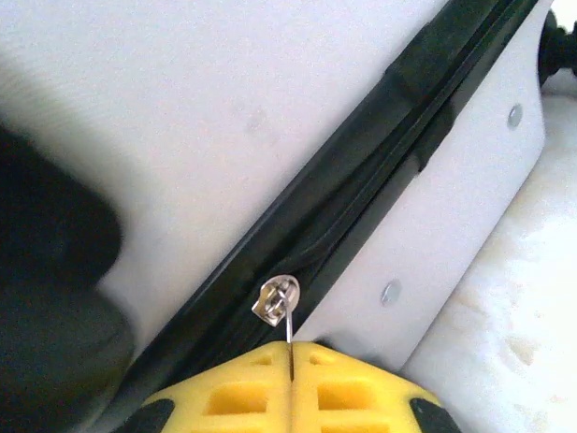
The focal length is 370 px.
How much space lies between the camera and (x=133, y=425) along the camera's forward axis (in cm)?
5.7

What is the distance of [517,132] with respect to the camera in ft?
0.579

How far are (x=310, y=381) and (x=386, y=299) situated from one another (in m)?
0.083

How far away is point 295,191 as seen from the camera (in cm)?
9.6

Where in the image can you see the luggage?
[268,77]

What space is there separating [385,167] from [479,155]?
0.073 m

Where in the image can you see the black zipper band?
(381, 151)

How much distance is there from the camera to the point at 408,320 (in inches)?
6.47

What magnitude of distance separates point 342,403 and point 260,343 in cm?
2.8

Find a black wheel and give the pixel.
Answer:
(566, 39)

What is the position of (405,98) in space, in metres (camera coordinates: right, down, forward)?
(0.035, -0.035, 0.110)

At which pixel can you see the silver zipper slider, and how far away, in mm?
(279, 299), 92 mm

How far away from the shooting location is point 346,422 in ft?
0.191

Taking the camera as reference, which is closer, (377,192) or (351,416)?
(351,416)

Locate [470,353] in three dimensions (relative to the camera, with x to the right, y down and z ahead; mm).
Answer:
(85, 63, 169)

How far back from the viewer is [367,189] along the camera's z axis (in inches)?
4.27

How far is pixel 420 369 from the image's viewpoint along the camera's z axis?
0.583 ft

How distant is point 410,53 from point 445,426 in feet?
0.323

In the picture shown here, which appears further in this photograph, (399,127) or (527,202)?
(527,202)

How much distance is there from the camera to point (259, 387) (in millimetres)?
70
